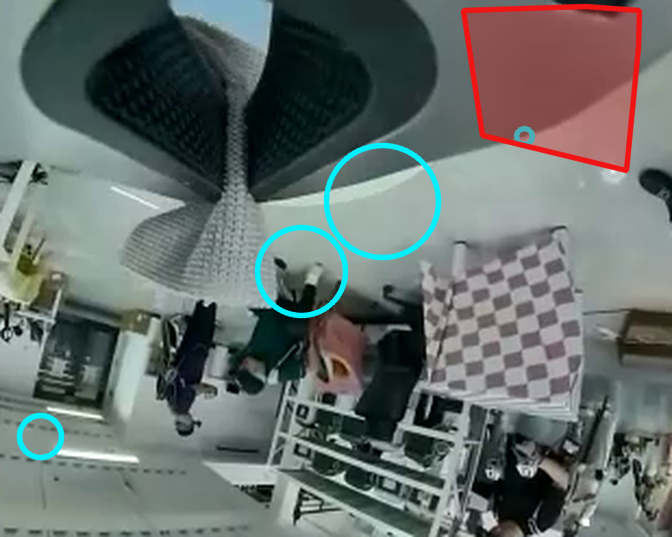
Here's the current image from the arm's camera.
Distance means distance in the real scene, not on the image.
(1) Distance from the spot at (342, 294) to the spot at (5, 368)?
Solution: 19.5 ft
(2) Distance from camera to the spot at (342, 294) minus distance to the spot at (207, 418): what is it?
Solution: -7.8 ft
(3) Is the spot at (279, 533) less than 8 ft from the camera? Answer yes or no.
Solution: no
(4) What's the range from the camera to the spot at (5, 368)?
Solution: 12.2 ft
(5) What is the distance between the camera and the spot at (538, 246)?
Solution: 4.7 ft
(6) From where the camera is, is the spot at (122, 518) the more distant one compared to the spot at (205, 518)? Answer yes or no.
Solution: no
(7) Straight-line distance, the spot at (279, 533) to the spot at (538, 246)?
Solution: 12.5 ft
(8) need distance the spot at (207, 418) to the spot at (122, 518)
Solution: 10.0 ft
